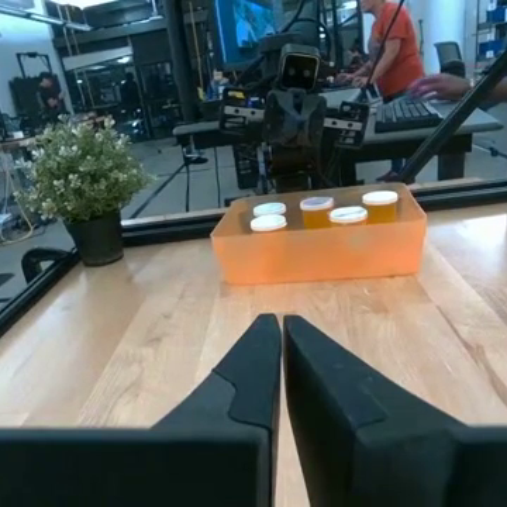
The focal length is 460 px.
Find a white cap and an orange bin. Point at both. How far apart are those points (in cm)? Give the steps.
White cap: pixel (269, 223), depth ≈ 56.8 cm
Orange bin: pixel (297, 254), depth ≈ 53.5 cm
Gap in the image plane ≈ 4.9 cm
Depth gap = 56.8 − 53.5 = 3.3 cm
Distance = √(gap in the image plane² + depth gap²) = √(4.9² + 3.3²) = 5.9 cm
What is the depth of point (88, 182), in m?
0.621
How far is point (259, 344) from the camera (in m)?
0.088
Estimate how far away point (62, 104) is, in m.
4.344
